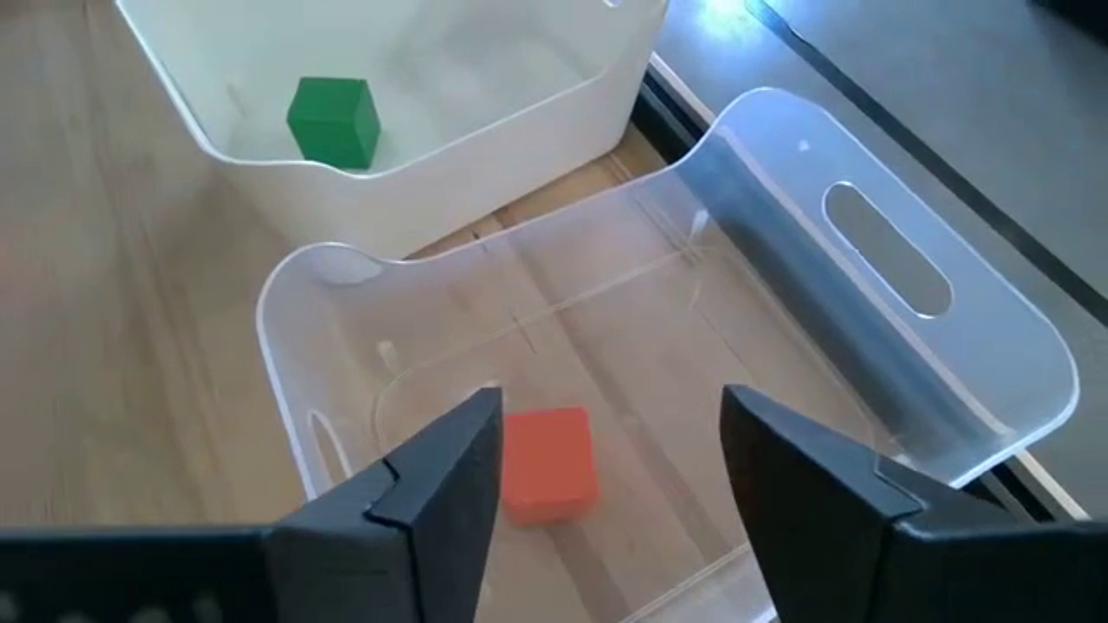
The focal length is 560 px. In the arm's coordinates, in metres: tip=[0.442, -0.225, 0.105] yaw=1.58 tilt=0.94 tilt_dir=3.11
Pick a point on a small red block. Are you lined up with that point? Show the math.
Small red block: pixel (547, 475)
Spot straight below the gripper: (576, 532)
Gap right in the image ≈ -0.011 m
Gap up in the image ≈ 0.010 m
Image right, in the arm's axes = (cos(yaw), sin(yaw)) = (cos(1.58), sin(1.58)) = (-0.009, 1.000)
Image up, in the arm's axes = (-sin(yaw), cos(yaw)) = (-1.000, -0.009)
Move = gap right · image right + gap up · image up = -0.011 · (-0.009, 1.000) + 0.010 · (-1.000, -0.009) = (-0.010, -0.011) m
Target = tip + move = (0.442, -0.225) + (-0.010, -0.011) = (0.432, -0.236) m
Distance to move = √((-0.010)² + (-0.011)²) = 0.015 m
Lined up (within 0.02 m)? 0.015 < 0.02, so yes
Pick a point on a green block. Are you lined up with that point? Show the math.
Green block: pixel (333, 111)
Spot straight below the gripper: (576, 532)
Gap right in the image ≈ -0.114 m
Gap up in the image ≈ 0.177 m
Image right, in the arm's axes = (cos(yaw), sin(yaw)) = (cos(1.58), sin(1.58)) = (-0.009, 1.000)
Image up, in the arm's axes = (-sin(yaw), cos(yaw)) = (-1.000, -0.009)
Move = gap right · image right + gap up · image up = -0.114 · (-0.009, 1.000) + 0.177 · (-1.000, -0.009) = (-0.176, -0.116) m
Target = tip + move = (0.442, -0.225) + (-0.176, -0.116) = (0.266, -0.341) m
Distance to move = √((-0.176)² + (-0.116)²) = 0.211 m
Lined up (within 0.02 m)? 0.211 ≥ 0.02, so no
